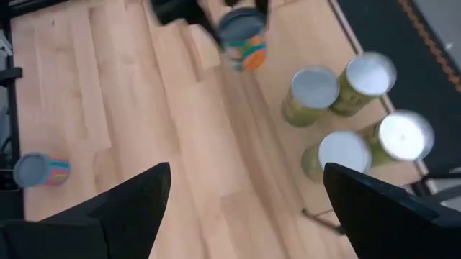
The pink-and-teal can seen at 40,169 — how wide is it in reality? 5.7 cm
How far off is the yellow-green can seen at 399,137 from whoever took this picture? 31.4 cm
Calculate the distance from the pink-and-teal can seen at 40,169 to the yellow-green can seen at 399,137. 59.3 cm
